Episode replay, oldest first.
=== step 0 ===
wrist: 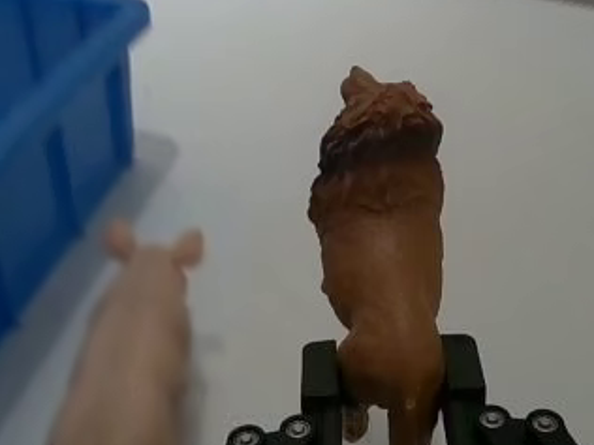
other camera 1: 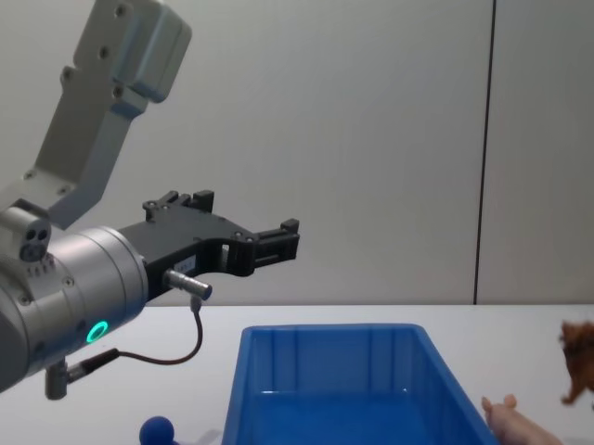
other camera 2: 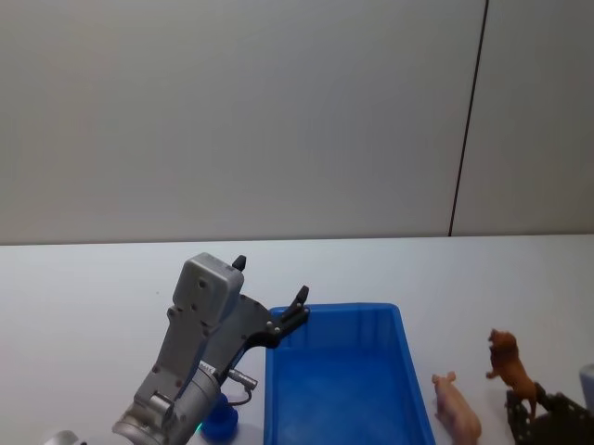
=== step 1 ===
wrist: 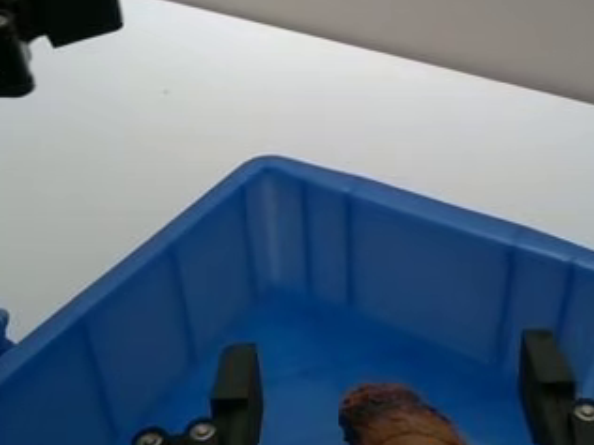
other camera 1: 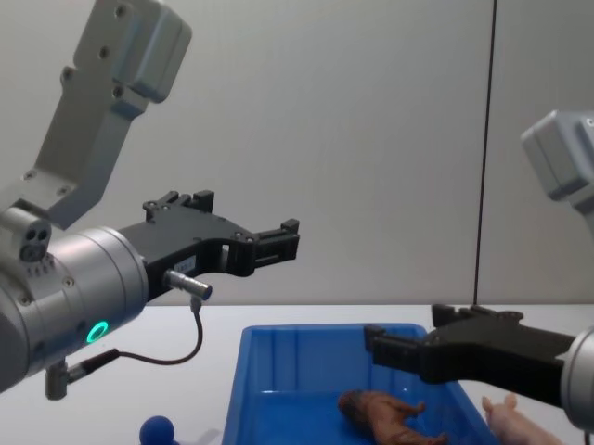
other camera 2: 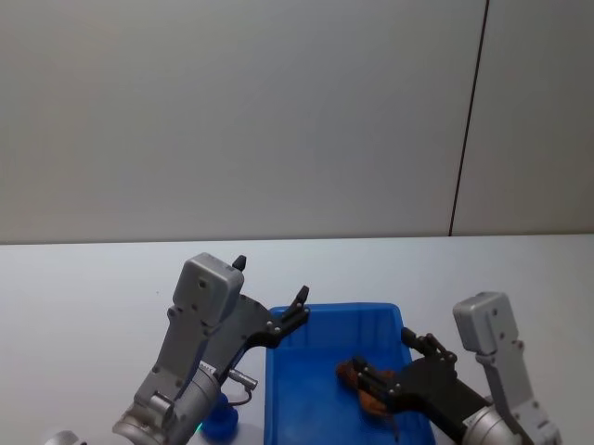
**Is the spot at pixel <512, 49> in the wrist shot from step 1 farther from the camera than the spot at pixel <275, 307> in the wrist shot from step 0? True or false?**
True.

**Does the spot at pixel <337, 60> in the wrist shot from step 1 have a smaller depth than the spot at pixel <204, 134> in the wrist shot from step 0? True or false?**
False.

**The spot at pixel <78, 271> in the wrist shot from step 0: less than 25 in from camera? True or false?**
True.

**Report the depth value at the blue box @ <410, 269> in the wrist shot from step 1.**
13 in.

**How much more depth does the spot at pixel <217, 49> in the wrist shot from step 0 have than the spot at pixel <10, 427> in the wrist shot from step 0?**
7 in.

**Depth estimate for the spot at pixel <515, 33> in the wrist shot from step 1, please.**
21 in.

